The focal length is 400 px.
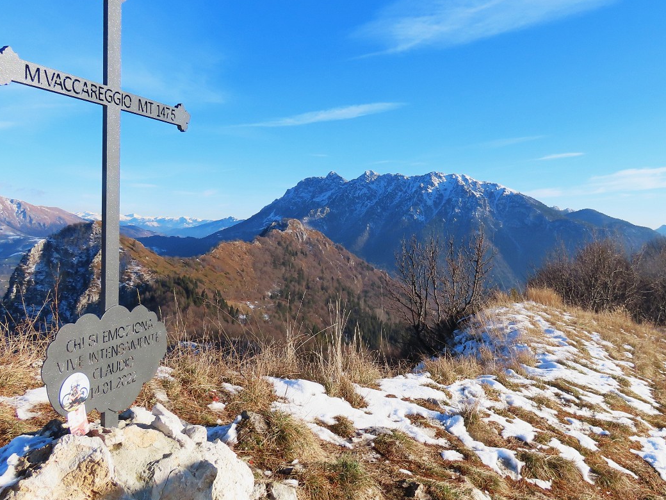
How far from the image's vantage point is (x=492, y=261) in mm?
12731

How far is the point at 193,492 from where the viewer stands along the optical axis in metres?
2.43

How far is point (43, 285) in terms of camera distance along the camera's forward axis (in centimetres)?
6174

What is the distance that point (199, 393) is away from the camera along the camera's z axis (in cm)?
463

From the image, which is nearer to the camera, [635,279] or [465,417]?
[465,417]

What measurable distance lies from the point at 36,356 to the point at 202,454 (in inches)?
119

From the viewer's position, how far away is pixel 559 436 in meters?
4.93

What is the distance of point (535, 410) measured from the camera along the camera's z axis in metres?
5.63

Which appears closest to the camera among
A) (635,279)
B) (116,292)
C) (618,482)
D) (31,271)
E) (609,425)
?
(116,292)

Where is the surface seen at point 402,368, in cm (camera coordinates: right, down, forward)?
(143, 235, 793)

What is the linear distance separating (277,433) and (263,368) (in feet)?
6.11

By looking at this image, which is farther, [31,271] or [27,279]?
[31,271]

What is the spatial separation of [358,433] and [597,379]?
6048 millimetres

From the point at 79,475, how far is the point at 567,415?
6.11 m

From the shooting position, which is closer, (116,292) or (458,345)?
(116,292)

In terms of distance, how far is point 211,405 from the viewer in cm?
441

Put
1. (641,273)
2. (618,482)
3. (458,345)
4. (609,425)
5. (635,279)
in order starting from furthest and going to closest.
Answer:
(641,273) → (635,279) → (458,345) → (609,425) → (618,482)

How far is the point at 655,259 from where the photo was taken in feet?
111

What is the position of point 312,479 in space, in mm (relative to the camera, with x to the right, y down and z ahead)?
(-134, 1728, 3114)

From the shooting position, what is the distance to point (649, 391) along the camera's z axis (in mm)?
7614

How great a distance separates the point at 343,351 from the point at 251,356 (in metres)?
1.37

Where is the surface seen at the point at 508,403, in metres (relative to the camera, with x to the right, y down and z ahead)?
(2.63, 2.27, 5.76)

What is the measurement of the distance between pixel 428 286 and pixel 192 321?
719 centimetres
